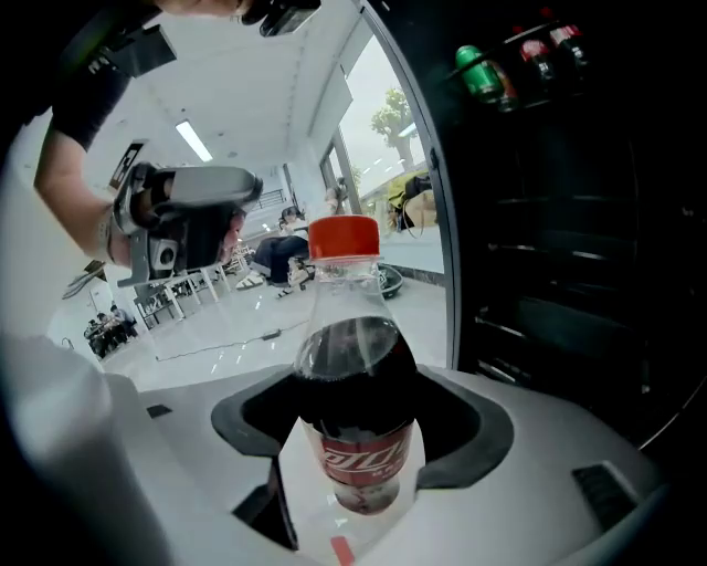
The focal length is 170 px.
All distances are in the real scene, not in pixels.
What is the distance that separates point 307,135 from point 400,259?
3078 millimetres

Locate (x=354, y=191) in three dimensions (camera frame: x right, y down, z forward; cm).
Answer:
(-3.5, -119.8, 206.5)

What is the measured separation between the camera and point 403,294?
1050 millimetres

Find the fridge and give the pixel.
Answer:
[574, 233]

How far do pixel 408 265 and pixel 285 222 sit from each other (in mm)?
2139

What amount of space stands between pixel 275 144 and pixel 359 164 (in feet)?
8.020

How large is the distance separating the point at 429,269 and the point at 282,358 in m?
0.999

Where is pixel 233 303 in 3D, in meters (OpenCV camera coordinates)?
(-1.786, 0.317, 2.092)

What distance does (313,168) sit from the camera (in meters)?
2.671

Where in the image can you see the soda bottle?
(356,381)

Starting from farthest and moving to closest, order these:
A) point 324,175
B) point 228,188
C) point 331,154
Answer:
point 324,175
point 331,154
point 228,188

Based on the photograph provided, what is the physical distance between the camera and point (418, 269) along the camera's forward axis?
1147 millimetres

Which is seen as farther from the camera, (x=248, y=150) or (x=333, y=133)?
(x=248, y=150)

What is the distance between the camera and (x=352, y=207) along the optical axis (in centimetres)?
212.3

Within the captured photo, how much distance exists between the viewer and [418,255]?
1.091 meters

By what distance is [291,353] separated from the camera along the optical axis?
0.752 m

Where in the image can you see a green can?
(481,74)

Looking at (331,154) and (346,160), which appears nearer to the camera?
(346,160)

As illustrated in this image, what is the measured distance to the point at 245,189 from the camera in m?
0.109

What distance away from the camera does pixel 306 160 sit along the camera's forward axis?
2.610 meters
